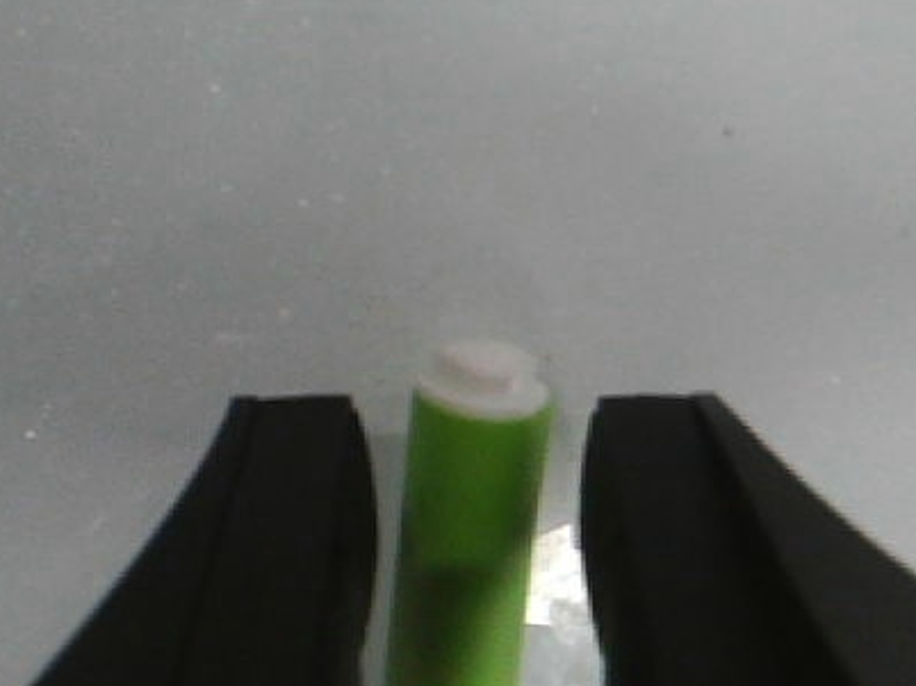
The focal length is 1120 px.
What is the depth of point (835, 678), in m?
0.073
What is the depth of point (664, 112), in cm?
13.3
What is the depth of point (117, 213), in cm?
13.1
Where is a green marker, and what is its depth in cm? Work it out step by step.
Position in the image: (481, 406)
Edges: (401, 529), (528, 544)
Span in the image = sqrt((528 - 401)^2 + (544 - 529)^2) = 128 px
Actual span ≈ 1.4 cm
Distance = focal length * actual span / span in the image = 1120 * 1.4 / 128 = 12.2 cm
